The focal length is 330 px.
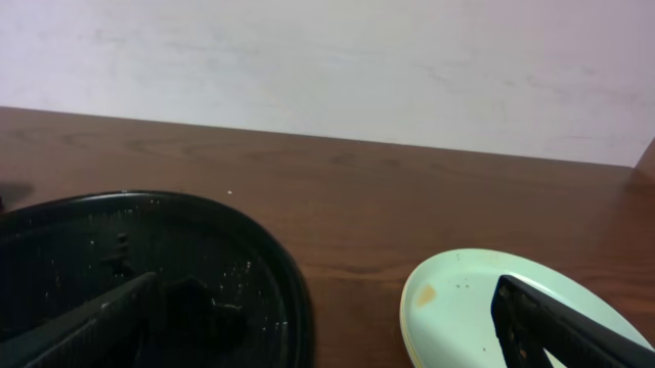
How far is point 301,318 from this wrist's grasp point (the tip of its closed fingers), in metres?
0.196

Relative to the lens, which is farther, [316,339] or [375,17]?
[375,17]

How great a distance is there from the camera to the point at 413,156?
0.589m

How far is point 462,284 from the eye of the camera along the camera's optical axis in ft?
1.045

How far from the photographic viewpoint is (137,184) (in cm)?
44.5

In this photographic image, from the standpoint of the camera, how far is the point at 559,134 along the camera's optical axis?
1.961ft

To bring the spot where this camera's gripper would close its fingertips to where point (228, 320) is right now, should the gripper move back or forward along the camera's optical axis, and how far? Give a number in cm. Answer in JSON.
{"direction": "forward", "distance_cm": 18.1}

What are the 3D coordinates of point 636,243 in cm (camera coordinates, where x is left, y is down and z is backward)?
(-39.3, 7.7, -41.5)

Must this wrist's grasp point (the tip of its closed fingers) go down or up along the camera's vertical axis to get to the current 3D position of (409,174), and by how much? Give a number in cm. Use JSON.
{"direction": "up", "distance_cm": 4.8}

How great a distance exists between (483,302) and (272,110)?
456mm

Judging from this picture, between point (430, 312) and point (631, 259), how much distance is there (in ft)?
0.942

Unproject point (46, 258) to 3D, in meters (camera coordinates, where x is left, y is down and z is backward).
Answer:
(0.267, 0.073, -0.316)

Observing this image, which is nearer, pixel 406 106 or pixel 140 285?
pixel 140 285

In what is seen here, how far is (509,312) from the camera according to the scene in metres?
0.088

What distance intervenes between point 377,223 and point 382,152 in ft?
0.704

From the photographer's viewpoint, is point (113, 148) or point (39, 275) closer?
point (39, 275)

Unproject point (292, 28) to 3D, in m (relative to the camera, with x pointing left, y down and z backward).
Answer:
(0.052, -0.251, -0.536)

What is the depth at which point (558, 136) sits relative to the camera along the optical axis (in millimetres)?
600

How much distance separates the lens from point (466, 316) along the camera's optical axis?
29.2cm

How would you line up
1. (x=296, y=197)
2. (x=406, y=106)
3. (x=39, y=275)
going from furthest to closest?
1. (x=406, y=106)
2. (x=296, y=197)
3. (x=39, y=275)

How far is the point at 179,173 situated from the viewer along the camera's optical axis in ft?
1.565

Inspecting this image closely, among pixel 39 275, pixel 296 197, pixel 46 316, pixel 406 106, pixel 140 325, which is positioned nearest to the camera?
pixel 140 325

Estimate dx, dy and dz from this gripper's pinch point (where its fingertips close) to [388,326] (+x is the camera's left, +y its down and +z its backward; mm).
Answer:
(-55, 89, -190)

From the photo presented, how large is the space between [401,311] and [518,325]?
196mm

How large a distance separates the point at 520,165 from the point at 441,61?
236mm

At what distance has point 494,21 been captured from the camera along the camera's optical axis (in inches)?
20.23

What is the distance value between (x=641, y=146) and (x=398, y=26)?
0.502 m
